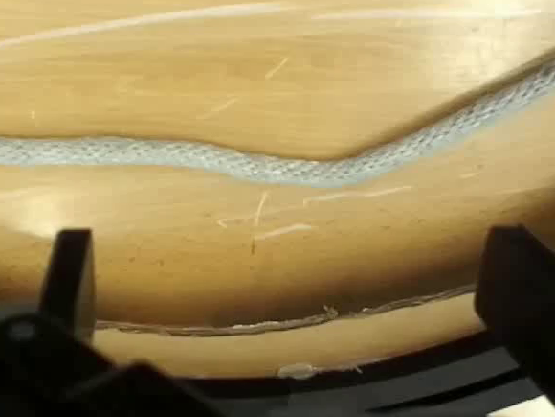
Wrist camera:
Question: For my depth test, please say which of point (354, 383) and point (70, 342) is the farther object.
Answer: point (354, 383)

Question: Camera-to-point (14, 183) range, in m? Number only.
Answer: 0.440

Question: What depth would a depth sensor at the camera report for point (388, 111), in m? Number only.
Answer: 0.473

